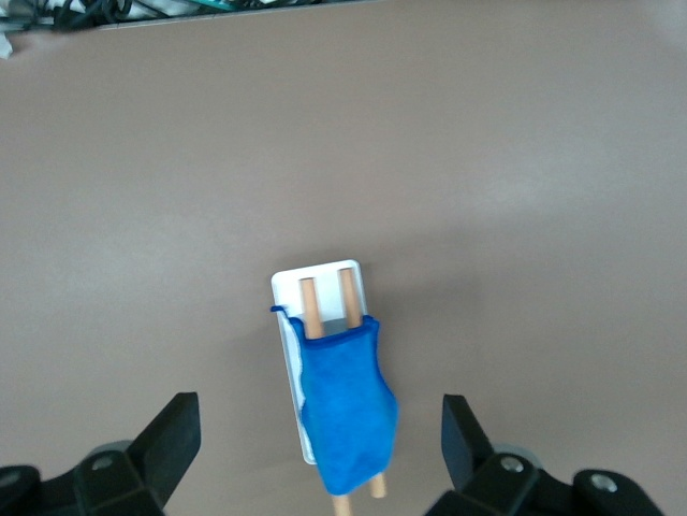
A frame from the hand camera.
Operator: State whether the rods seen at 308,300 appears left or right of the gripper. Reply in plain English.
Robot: The rods seen at 308,300 lies to the gripper's left.
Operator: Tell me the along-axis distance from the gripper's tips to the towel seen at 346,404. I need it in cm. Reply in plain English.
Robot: The towel seen at 346,404 lies ahead of the gripper tips, along the gripper axis, by 21.8 centimeters.
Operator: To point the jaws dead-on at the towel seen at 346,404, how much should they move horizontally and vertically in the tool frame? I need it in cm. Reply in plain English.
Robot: To center the towel seen at 346,404 on the tool axis, the gripper moves 0.9 centimeters right and 9.0 centimeters down.
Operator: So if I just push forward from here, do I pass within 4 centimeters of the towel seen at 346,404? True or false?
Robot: false
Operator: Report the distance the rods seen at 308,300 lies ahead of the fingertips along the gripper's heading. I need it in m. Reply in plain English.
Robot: The forward offset of the rods seen at 308,300 from the gripper's fingertips along the approach axis is 0.215 meters.
